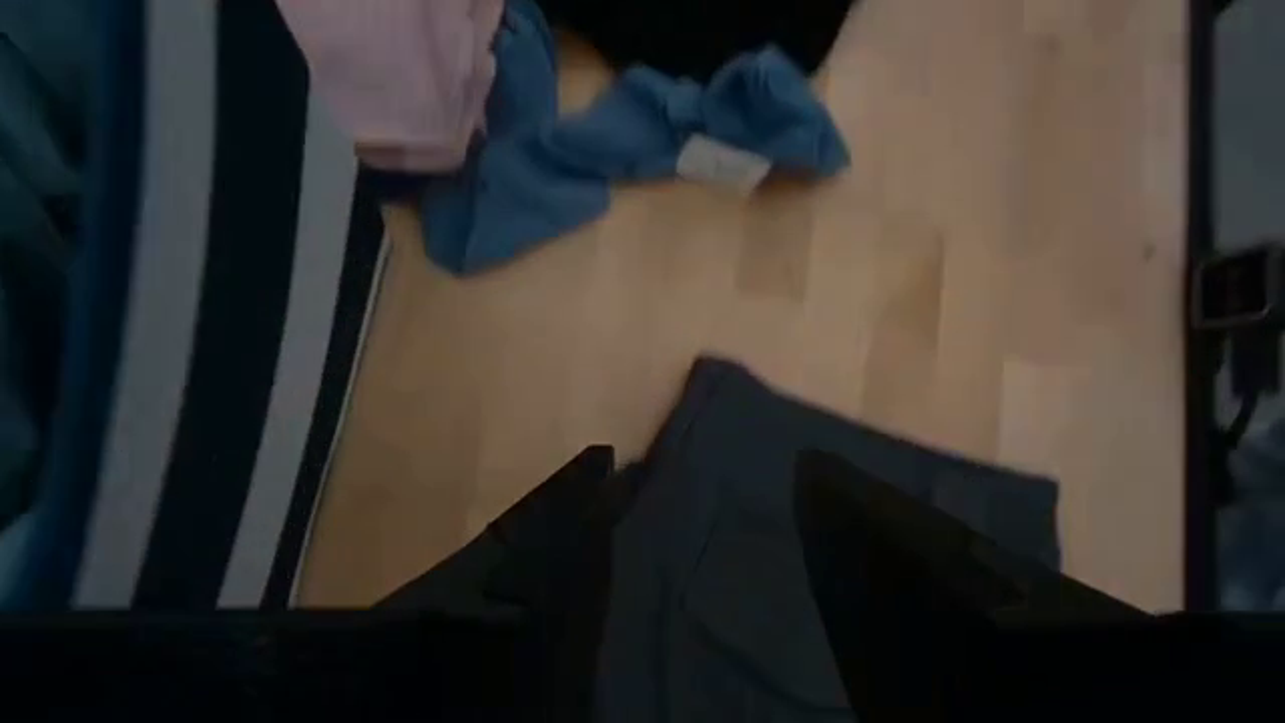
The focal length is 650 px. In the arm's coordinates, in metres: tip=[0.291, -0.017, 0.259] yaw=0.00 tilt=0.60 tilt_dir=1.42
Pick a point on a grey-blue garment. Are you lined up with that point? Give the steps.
Grey-blue garment: at (715, 649)
Going straight down, the gripper lands at: (622, 513)
Offset right in the image ~ 0.045 m
Offset up in the image ~ -0.067 m
Image right, in the arm's axes = (cos(yaw), sin(yaw)) = (cos(0.00), sin(0.00)) = (1.000, 0.000)
Image up, in the arm's axes = (-sin(yaw), cos(yaw)) = (0.000, 1.000)
Move = offset right * image right + offset up * image up = 0.045 * (1.000, 0.000) + (-0.067) * (0.000, 1.000) = (0.045, -0.067) m
Goal = tip + move = (0.291, -0.017) + (0.045, -0.067) = (0.336, -0.084) m
Distance to move = sqrt(0.045**2 + (-0.067)**2) = 0.081 m
Lined up (within 0.02 m)? 0.081 >= 0.02, so no
